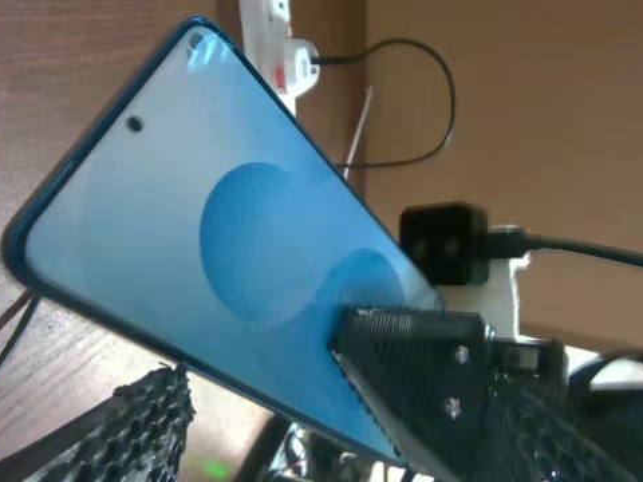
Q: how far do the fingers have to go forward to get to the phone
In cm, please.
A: 2 centimeters
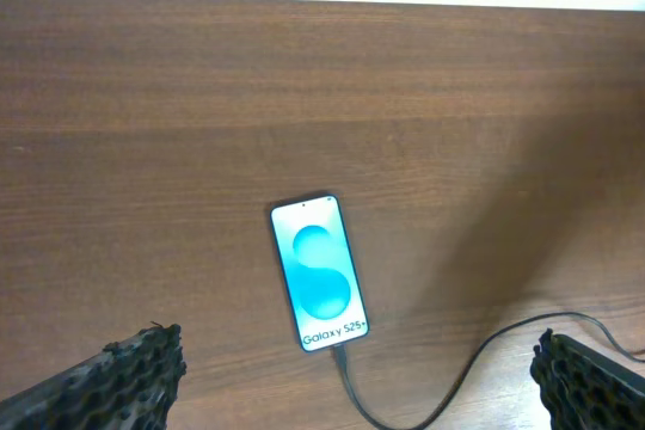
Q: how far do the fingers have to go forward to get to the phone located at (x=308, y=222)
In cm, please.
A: 30 centimeters
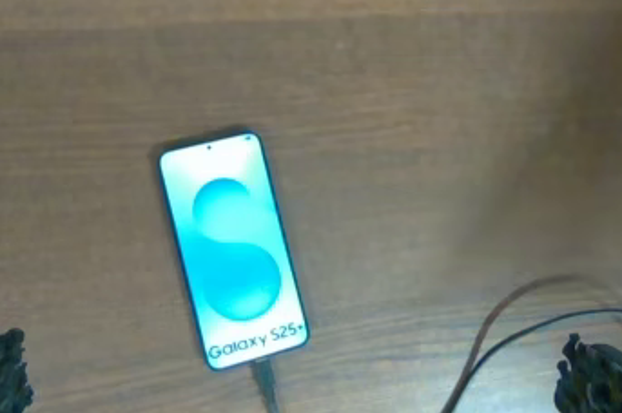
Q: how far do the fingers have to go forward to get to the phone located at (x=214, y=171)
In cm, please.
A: 30 centimeters
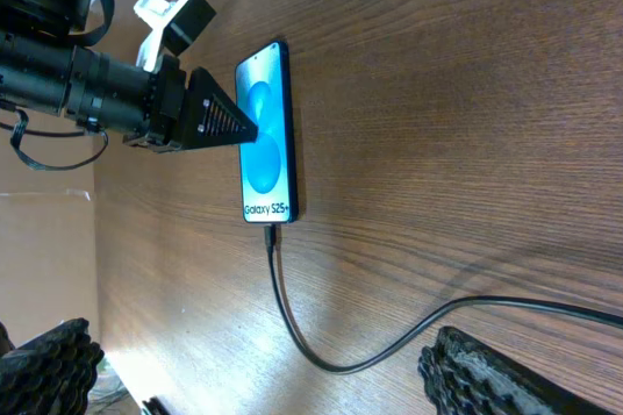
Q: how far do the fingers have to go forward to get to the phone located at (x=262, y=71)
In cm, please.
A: 29 centimeters
